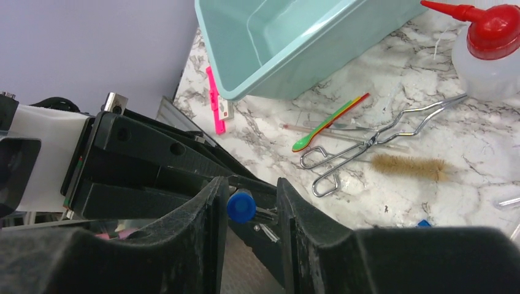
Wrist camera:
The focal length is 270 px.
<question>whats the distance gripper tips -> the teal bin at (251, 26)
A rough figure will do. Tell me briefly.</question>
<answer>Estimated at 416 millimetres.</answer>
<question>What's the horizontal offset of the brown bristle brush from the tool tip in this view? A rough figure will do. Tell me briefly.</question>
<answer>Close to 178 millimetres right.</answer>
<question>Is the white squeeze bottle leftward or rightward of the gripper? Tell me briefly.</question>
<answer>Right, judging by the image.</answer>
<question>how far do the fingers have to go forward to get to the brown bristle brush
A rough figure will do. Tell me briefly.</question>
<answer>128 millimetres or so.</answer>
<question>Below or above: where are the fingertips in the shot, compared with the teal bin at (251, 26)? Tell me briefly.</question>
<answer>In the shot, the fingertips are below the teal bin at (251, 26).</answer>
